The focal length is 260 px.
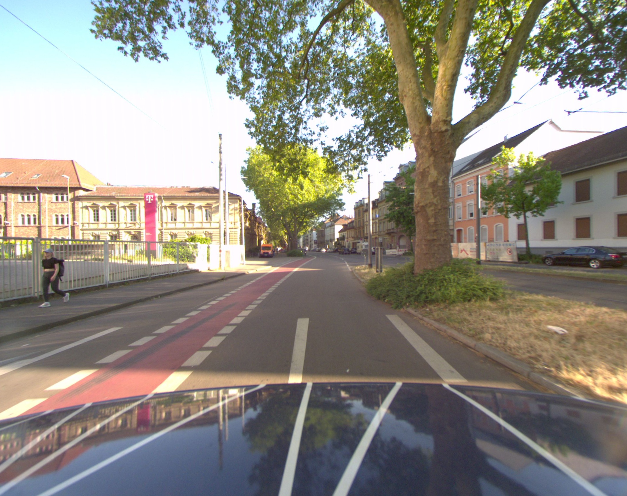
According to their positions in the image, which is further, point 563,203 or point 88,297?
point 563,203

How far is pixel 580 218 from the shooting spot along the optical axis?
76.8 ft

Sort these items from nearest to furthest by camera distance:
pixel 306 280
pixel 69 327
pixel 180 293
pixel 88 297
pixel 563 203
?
pixel 69 327
pixel 88 297
pixel 180 293
pixel 306 280
pixel 563 203

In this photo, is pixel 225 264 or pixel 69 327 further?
pixel 225 264

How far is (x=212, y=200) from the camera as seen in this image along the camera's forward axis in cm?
4305

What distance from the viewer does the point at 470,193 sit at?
121 feet

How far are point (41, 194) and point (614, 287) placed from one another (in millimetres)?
61645

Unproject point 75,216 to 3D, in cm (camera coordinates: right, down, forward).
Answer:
(-3699, -486, 4050)

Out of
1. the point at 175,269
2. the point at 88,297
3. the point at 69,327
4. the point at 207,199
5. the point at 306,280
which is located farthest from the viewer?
the point at 207,199

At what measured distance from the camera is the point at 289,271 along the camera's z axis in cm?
1951

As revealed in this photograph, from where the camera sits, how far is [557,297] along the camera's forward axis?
8379 millimetres

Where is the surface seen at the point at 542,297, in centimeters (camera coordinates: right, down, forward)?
(728, 157, 850)

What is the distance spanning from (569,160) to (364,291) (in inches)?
1172

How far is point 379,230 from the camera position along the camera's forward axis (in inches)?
2692

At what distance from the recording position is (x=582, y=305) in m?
7.43

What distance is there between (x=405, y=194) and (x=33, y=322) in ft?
137

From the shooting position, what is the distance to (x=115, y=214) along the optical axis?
135 ft

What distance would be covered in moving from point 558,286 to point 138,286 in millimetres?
17730

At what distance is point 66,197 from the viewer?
133ft

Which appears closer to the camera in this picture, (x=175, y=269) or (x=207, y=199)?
(x=175, y=269)

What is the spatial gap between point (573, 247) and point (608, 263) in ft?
27.8

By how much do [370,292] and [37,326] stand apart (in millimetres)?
8638

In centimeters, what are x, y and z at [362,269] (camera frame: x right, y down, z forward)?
(318, 144, 1721)
